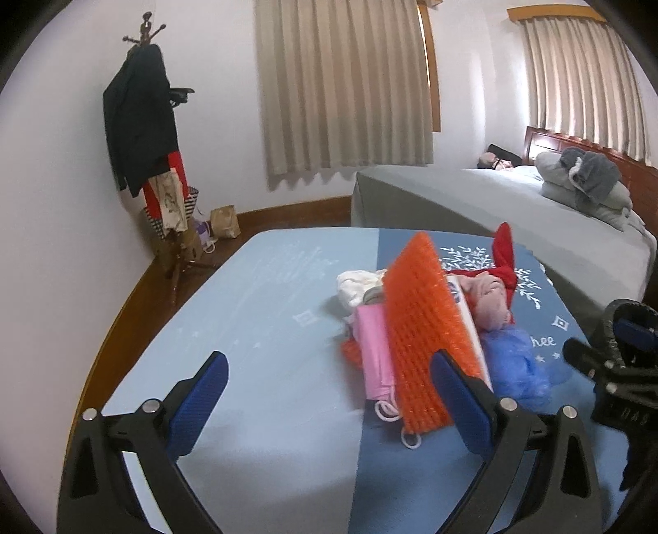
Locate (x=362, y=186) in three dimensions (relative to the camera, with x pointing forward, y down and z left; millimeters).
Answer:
(1570, -612, -225)

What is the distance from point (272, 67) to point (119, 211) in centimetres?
147.9

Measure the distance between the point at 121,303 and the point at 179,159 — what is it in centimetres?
79.3

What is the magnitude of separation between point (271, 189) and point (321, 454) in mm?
2028

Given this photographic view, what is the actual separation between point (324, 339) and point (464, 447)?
173 mm

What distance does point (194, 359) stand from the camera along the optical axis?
0.780 feet

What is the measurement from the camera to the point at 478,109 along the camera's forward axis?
6.342ft

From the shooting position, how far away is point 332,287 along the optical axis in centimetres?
33.9

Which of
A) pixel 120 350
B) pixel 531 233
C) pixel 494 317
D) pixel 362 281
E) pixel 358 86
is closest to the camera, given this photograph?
pixel 494 317

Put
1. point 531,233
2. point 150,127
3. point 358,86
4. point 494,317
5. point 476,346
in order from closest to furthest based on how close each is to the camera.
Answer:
point 476,346
point 494,317
point 531,233
point 150,127
point 358,86

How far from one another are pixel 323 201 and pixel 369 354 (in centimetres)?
202.6

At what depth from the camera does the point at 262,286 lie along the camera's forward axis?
1.155 feet

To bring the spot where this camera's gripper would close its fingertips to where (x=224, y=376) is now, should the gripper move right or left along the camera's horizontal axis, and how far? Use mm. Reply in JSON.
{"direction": "left", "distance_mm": 46}

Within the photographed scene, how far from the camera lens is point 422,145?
1934 millimetres

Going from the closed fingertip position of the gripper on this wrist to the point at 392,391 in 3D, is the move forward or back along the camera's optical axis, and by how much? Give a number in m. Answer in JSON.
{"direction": "forward", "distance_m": 0.029}

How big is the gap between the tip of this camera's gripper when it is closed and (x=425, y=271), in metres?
0.080

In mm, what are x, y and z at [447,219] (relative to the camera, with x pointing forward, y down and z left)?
(863, -230, -451)

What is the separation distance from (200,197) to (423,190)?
1670 millimetres

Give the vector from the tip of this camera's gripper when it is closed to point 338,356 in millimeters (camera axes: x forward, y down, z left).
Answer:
(106, 39, -10)

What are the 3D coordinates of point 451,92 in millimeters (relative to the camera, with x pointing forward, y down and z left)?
(1789, -1897, -1243)

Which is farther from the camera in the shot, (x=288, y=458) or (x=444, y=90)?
(x=444, y=90)

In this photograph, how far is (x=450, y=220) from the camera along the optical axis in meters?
0.845

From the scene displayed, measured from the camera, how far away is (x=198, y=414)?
2.90 inches

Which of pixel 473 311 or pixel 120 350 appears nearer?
pixel 473 311

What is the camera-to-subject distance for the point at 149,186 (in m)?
0.927

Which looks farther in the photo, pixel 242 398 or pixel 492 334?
pixel 242 398

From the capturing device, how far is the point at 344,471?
0.140 meters
